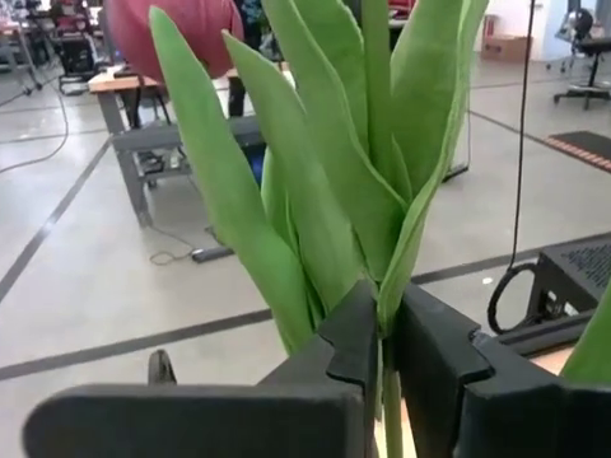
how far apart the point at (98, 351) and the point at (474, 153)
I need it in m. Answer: About 2.764 metres, straight-line.
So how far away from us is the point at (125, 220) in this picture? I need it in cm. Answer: Estimated at 266.9 centimetres.
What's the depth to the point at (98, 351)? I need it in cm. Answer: The point at (98, 351) sits about 165.7 centimetres away.
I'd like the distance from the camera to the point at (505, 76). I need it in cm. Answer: Roughly 496.3 centimetres.
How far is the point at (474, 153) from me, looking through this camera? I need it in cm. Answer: It's roughly 309.7 centimetres from the lens.
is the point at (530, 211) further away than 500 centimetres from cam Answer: no
